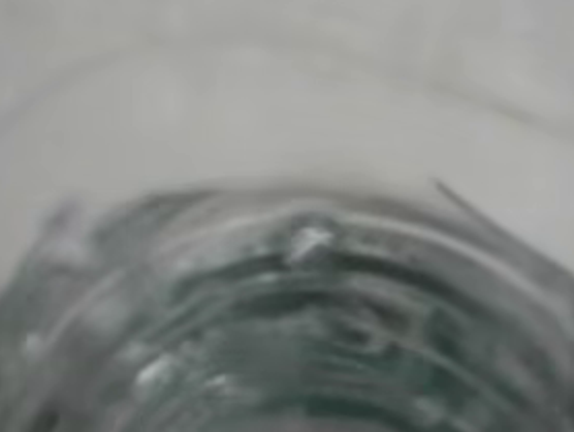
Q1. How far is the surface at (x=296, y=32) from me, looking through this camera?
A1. 29.9 centimetres

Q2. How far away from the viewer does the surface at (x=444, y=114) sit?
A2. 27.2 centimetres

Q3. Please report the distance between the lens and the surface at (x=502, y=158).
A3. 26.0 centimetres

